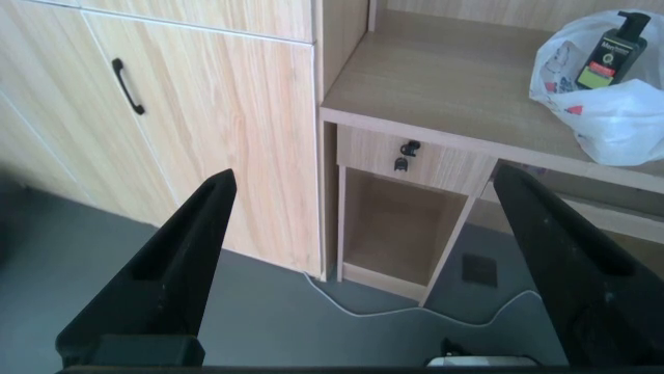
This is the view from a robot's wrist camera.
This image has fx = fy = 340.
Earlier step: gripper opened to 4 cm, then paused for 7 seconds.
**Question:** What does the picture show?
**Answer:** A gripper's view of a wooden desk and cabinet, with a white plastic bag and a dark bottle on the desk.

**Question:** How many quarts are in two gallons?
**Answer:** 8 quarts

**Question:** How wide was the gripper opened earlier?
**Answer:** 4 cm

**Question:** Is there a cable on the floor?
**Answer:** Yes, a thin white one.

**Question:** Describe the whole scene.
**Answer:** A wrist or hand-held camera looks down at light wood-grain furniture on a dark grey floor, with two black gripper fingers at the sides. A desk with a small drawer and an open compartment stands beside a cabinet with a black handle. A white plastic bag with a dark bottle rests on the desk, and a pale cable runs across the floor.

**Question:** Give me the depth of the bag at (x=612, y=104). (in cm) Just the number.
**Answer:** 45.7

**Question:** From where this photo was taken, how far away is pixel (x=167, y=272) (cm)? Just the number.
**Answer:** 8.6

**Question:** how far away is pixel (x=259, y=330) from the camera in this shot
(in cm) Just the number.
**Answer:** 95.1

